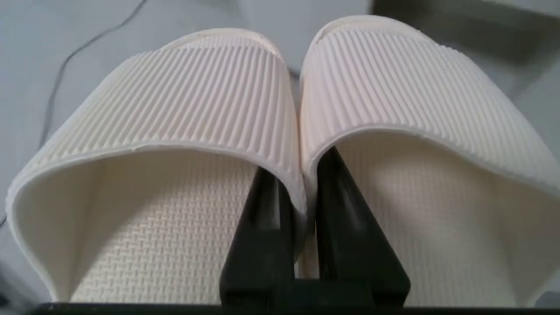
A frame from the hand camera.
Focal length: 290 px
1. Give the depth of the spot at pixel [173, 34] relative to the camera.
approx. 0.976 m
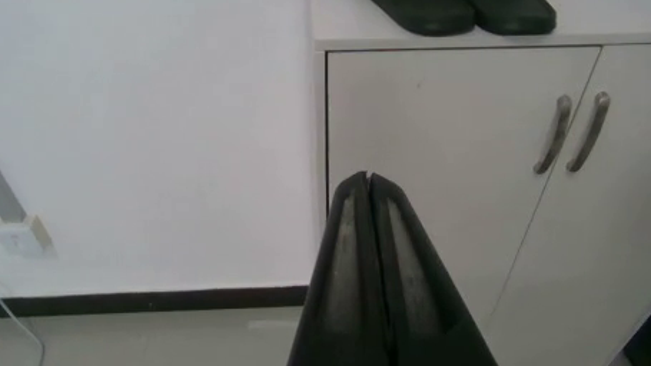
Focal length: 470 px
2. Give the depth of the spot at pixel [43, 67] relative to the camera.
approx. 0.748 m
